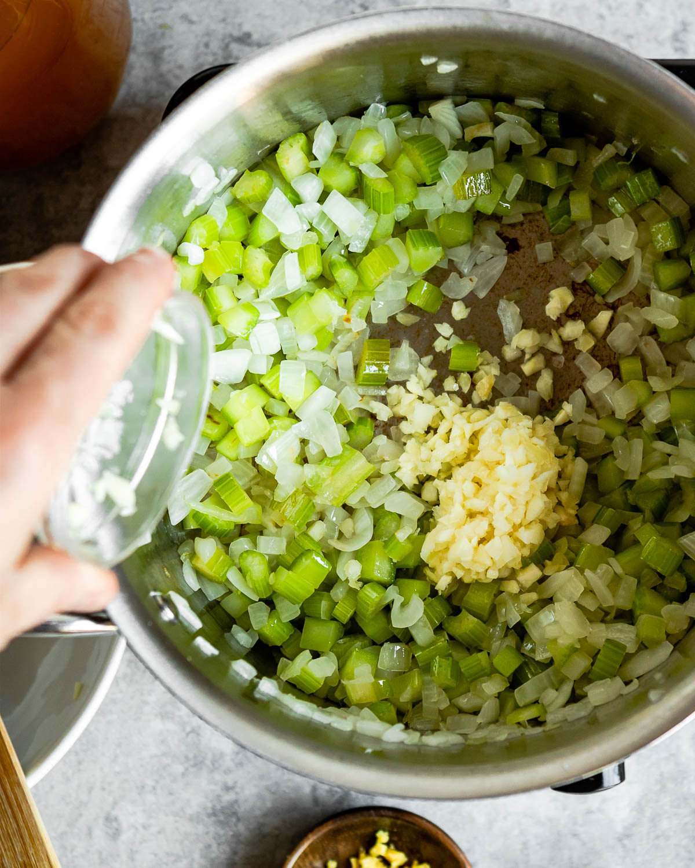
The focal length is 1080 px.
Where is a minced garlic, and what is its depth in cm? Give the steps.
Location: (482, 484)
Edges: (430, 393), (520, 565)
Size in the image = sqrt((520 - 430)^2 + (565 - 393)^2) = 194 px
Physical size ≈ 6.6 cm
Distance = focal length * physical size / size in the image = 1080 * 6.6 / 194 = 36.7 cm
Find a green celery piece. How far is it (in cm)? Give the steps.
Location: (339, 475)
Edges: (314, 492), (365, 458)
Size in the image = sqrt((365 - 314)^2 + (492 - 458)^2) = 61 px
Physical size ≈ 2.1 cm
Distance = focal length * physical size / size in the image = 1080 * 2.1 / 61 = 37.2 cm
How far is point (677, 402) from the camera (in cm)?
35.4
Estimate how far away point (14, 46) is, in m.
0.342
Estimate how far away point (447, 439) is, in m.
0.374
